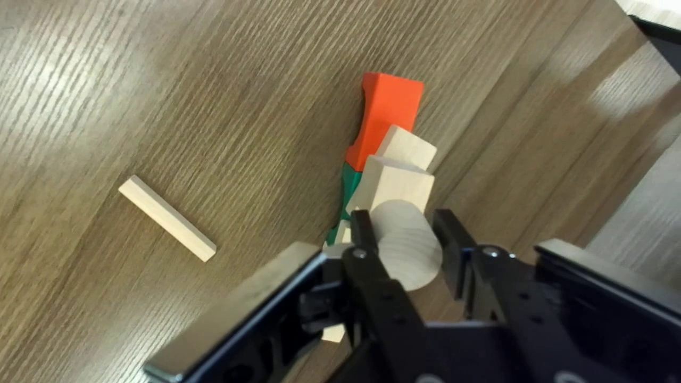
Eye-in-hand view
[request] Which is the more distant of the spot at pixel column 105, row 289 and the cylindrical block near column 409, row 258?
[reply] spot at pixel column 105, row 289
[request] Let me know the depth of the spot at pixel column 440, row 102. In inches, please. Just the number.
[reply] 11.0
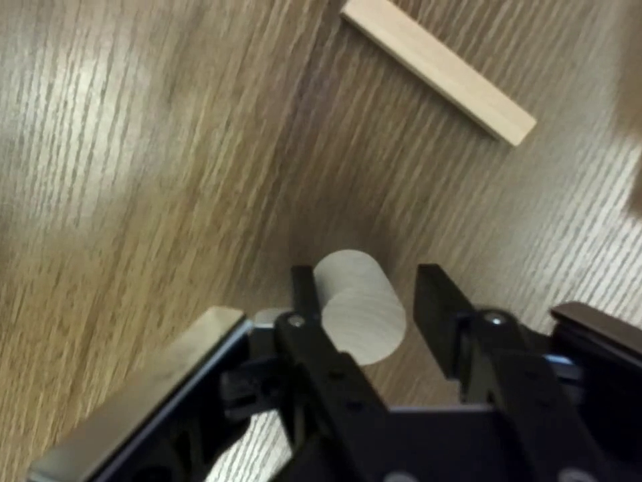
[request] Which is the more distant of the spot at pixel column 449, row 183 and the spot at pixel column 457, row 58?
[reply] spot at pixel column 449, row 183
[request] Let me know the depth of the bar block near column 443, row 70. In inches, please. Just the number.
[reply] 6.0
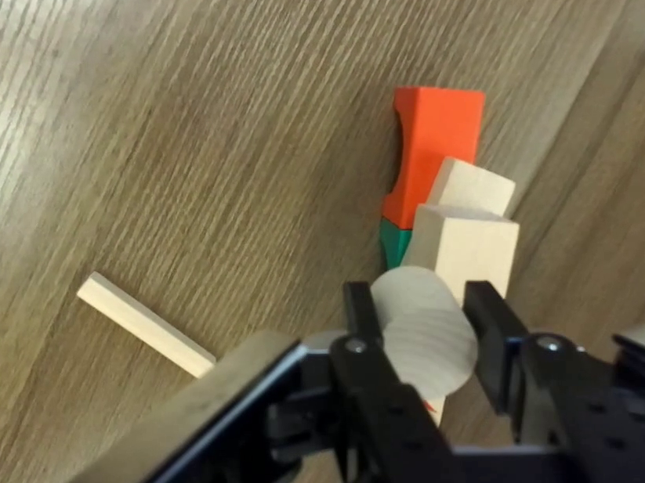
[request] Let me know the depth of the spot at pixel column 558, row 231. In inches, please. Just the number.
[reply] 12.1
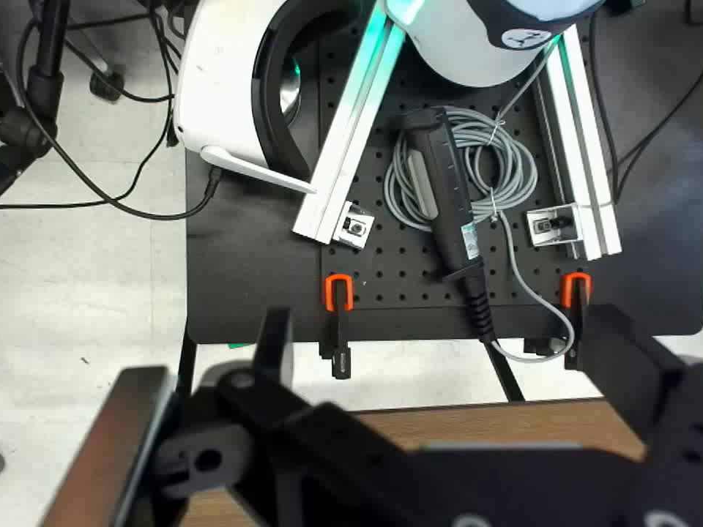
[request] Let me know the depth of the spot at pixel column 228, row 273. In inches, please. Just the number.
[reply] 23.1
